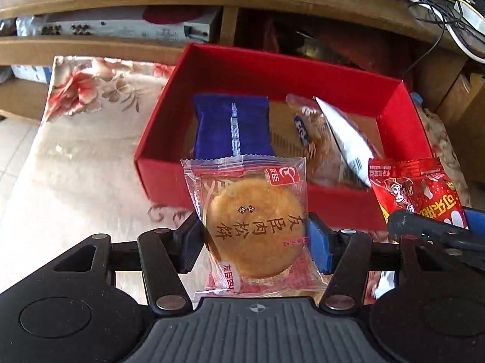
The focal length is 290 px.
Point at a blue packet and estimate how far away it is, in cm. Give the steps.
Position in the image: (233, 124)
Opposite edges: (198, 126), (269, 125)
Size in pixels = √((269 − 198)² + (126 − 125)²) = 71 px
Actual size ≈ 6.5 cm
Distance = focal length × actual size / size in pixels = 290 × 6.5 / 71 = 26.5 cm
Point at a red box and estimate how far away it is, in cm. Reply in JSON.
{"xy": [205, 67], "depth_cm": 34.3}
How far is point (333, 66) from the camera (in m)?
0.33
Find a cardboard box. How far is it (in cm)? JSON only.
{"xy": [478, 114], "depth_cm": 38.1}
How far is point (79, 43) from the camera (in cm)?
33.7
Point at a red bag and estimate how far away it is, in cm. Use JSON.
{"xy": [416, 187], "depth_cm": 15.3}
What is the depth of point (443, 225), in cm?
11.4
